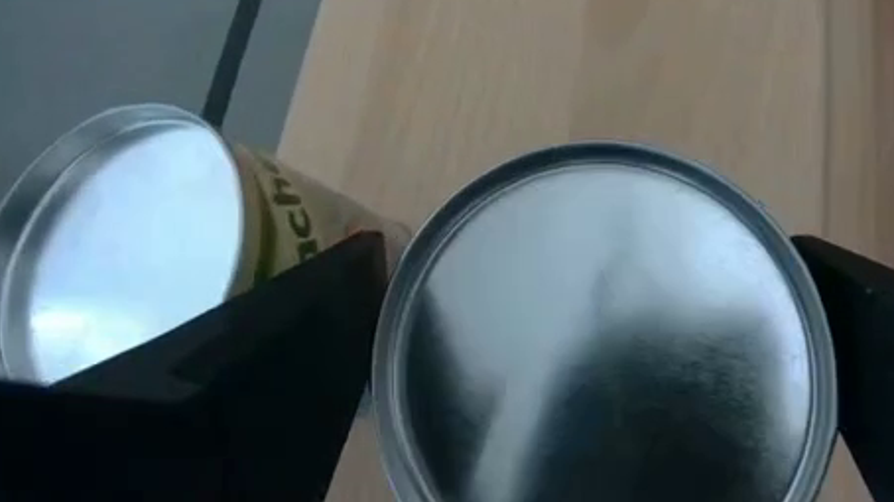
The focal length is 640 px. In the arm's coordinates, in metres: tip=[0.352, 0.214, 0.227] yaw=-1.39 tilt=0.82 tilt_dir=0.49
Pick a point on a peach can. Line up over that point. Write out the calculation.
Peach can: pixel (601, 327)
Going straight down, the gripper lands at: (600, 269)
Offset right in the picture ≈ 0.002 m
Offset up in the picture ≈ -0.012 m
Picture right, in the arm's axes = (cos(yaw), sin(yaw)) = (cos(-1.39), sin(-1.39)) = (0.180, -0.984)
Picture up, in the arm's axes = (-sin(yaw), cos(yaw)) = (0.984, 0.180)
Move = offset right * picture right + offset up * picture up = 0.002 * (0.180, -0.984) + (-0.012) * (0.984, 0.180) = (-0.011, -0.004) m
Goal = tip + move = (0.352, 0.214) + (-0.011, -0.004) = (0.341, 0.210) m
Length of the move = sqrt((-0.011)^2 + (-0.004)^2) = 0.012 m
Lined up before the move (within 0.02 m)? 0.012 < 0.02, so yes
